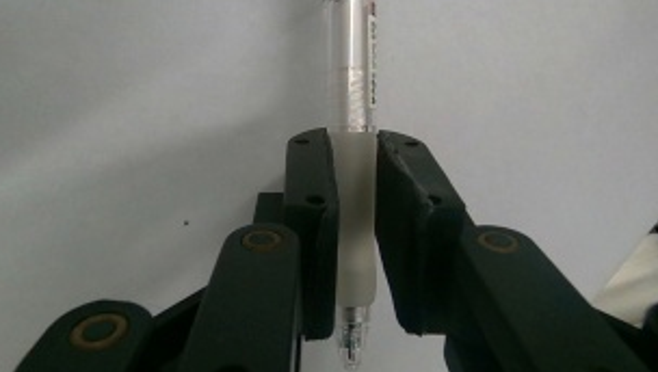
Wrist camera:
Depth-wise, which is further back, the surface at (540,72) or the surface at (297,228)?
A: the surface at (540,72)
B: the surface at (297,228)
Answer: A
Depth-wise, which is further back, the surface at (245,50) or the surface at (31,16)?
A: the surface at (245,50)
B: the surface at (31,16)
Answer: A
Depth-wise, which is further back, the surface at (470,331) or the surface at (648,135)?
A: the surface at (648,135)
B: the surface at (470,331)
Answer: A
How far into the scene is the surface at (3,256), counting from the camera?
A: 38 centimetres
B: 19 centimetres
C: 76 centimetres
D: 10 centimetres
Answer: D
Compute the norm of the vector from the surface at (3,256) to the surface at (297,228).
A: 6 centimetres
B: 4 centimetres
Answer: A
